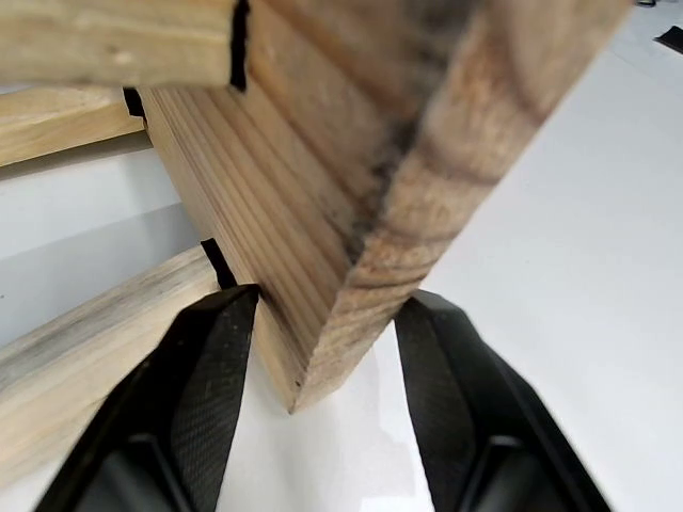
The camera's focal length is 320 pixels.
Q: Tell which is farther away: the point at (196, 159) or the point at (264, 170).
A: point at (196, 159)
Q: Next: depth of the point at (225, 292) minus depth of the point at (265, 115). (Unit: mm) Roughly is fine. Number only.
A: 26
Q: Compute the depth of the point at (57, 47) in camera coordinates. (Unit: mm) Roughly is fine. Number only.
A: 46
Q: What's the camera depth reading for the point at (28, 284) in mm? Roughly is fine. Number only.
A: 141
Q: What depth would a depth sensor at the camera report for the point at (269, 446) in mm? Roughly is fine. Number only.
A: 120
Q: How far apart, point to point, are the point at (225, 292) and the point at (264, 170) in mm? Roughly is fine. Number only.
A: 37
